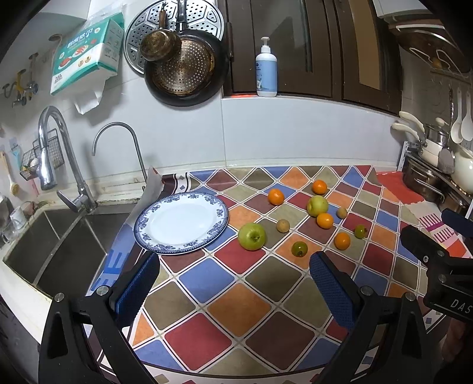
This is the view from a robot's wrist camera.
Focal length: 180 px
Question: Width of the green apple please.
Answer: 2.0 in

Question: What depth would a depth sensor at the camera report for the blue-rimmed white plate?
Answer: 15.7 in

Question: Work out how far the green apple is from the camera's viewpoint.
Answer: 12.0 in

